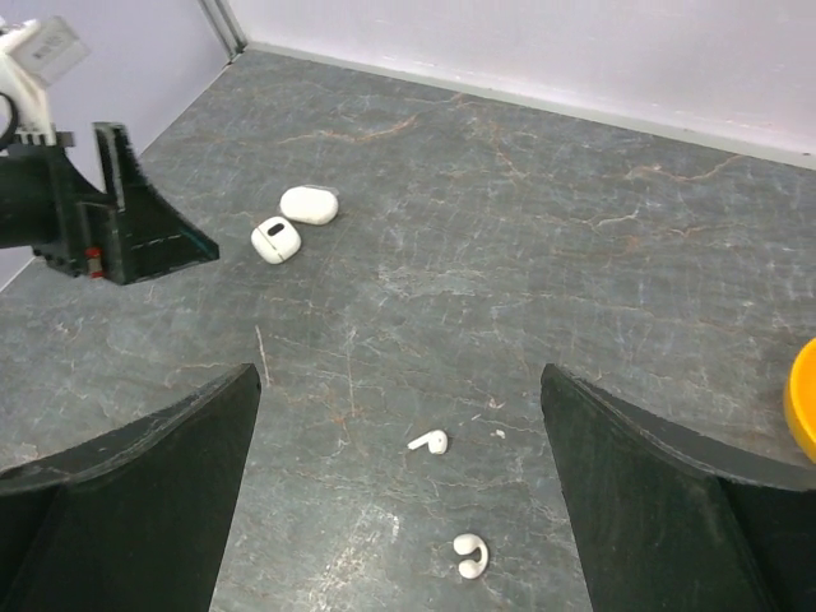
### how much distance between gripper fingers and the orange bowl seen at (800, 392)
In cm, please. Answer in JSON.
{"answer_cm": 30.3}

